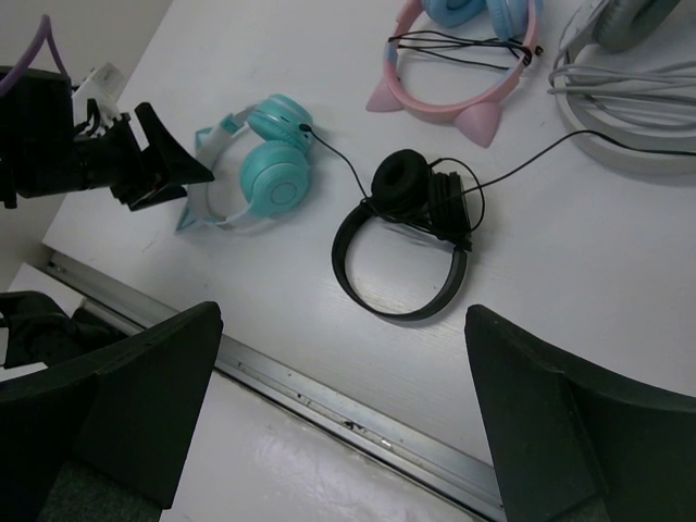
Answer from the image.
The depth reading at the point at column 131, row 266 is 63 centimetres.
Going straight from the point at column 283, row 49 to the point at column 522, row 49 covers 37 centimetres.
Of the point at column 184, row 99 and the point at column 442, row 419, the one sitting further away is the point at column 184, row 99.
